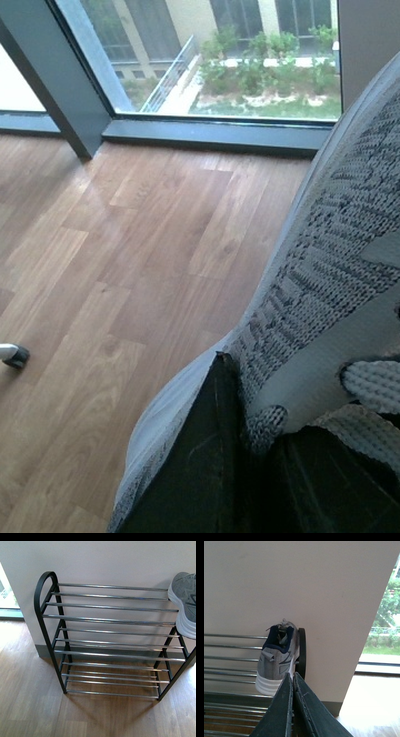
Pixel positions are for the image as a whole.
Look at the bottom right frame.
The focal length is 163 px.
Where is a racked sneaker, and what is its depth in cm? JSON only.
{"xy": [276, 663], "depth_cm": 30.9}
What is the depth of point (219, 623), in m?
0.568
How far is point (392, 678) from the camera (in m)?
1.096
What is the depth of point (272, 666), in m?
0.310
